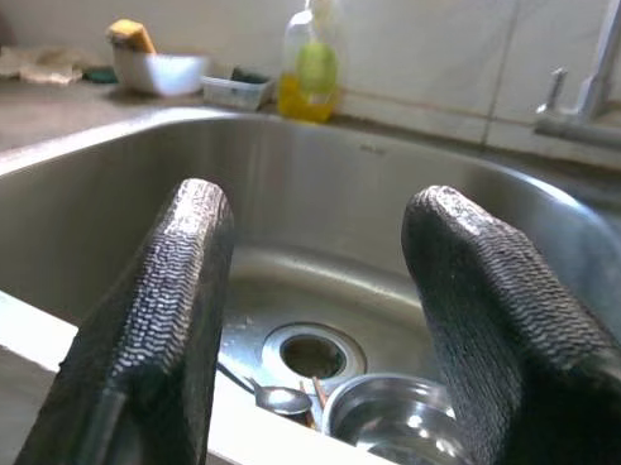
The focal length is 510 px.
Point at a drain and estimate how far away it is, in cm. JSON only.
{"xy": [309, 354], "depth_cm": 53.7}
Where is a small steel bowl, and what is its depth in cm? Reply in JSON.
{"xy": [396, 417], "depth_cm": 41.9}
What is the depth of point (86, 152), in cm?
44.7
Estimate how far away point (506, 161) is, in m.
0.554
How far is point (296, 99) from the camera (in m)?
0.613
